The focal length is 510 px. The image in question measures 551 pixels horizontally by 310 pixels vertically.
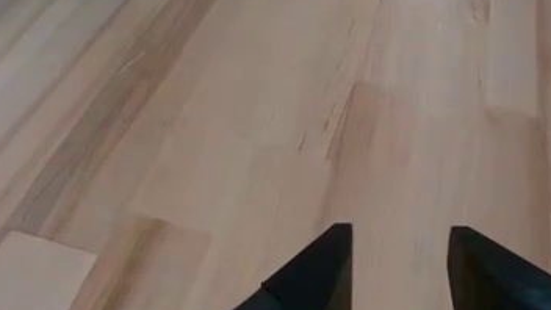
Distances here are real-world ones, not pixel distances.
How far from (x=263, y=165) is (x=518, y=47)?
24.3cm

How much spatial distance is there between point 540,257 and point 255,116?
0.19 meters

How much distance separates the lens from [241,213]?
273mm

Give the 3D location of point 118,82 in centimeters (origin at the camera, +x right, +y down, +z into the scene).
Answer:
(-9.0, -4.2, 31.8)

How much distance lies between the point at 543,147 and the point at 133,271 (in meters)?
0.27

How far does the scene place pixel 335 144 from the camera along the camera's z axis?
30.7cm

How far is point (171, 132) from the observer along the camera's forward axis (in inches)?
11.83

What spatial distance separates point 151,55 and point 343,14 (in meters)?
0.14

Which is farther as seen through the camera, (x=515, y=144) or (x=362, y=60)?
(x=362, y=60)

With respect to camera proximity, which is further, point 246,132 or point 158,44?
point 158,44

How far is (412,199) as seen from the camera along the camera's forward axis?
28.9 centimetres

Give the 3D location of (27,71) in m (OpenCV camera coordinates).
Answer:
(-0.139, -0.047, 0.316)

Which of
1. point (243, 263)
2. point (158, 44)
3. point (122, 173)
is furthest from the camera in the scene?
point (158, 44)

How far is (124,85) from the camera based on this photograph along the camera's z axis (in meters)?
0.32

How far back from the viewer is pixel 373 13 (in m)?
0.39

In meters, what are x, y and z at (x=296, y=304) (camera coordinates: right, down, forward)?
(0.003, 0.021, 0.070)

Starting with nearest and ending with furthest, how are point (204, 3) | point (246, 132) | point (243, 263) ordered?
point (243, 263) → point (246, 132) → point (204, 3)

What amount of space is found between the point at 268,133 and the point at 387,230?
0.09 m

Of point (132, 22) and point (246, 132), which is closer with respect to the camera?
point (246, 132)

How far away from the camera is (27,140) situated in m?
0.29

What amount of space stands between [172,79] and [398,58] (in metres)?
0.16

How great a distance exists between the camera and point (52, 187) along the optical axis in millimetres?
272

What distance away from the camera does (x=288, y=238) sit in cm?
26.6
